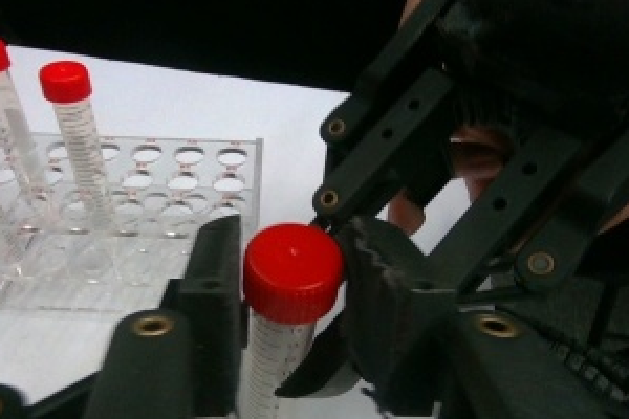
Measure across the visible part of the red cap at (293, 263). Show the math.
Real span ≈ 2.0 cm
Opposite edges: (293, 225), (293, 323)
Span in the image = 323 - 225 = 98 px
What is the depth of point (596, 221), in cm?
9.6
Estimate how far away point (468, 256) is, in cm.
10.3
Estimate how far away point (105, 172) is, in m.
0.242
